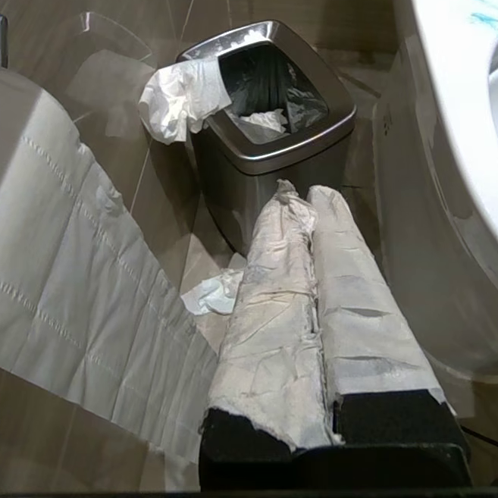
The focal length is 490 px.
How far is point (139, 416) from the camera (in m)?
0.326
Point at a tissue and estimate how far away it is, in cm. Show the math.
Position in the image: (186, 95)
Endpoints: (140, 115), (225, 88)
Size in pixels = √((225 - 140)² + (115 - 88)²) = 89 px
Actual size ≈ 10.6 cm
Distance from the camera = focal length · actual size / size in pixels = 490 · 10.6 / 89 = 58.4 cm
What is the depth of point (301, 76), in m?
0.661
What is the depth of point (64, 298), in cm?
21.3
